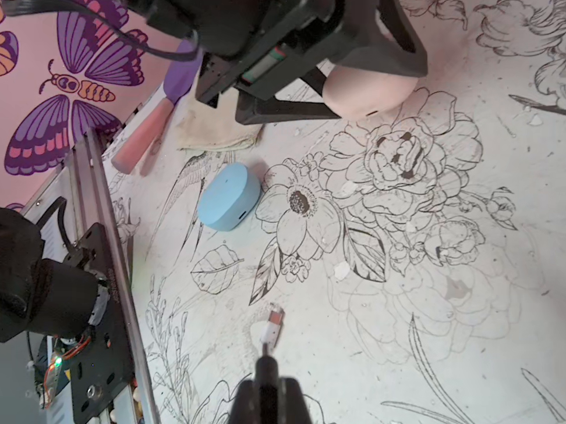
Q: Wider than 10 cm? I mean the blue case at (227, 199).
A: No.
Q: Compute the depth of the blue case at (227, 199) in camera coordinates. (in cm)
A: 32.7 cm.
